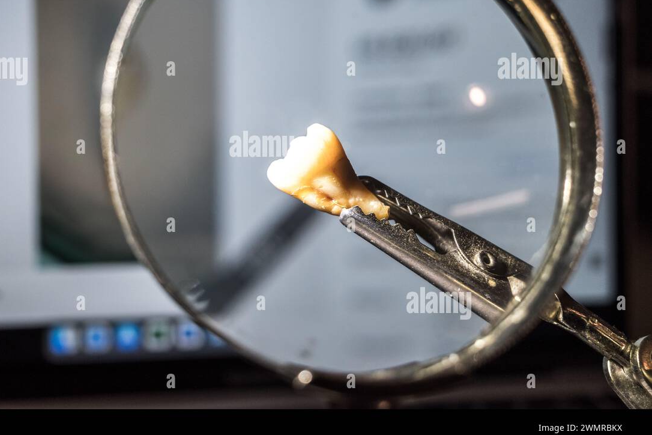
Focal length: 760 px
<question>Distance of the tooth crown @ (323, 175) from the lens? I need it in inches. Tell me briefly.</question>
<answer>Close to 4in.</answer>
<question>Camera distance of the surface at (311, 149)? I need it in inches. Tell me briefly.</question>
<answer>Somewhere near 4in.</answer>
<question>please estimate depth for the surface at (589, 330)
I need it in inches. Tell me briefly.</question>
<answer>Depth: 4in.</answer>
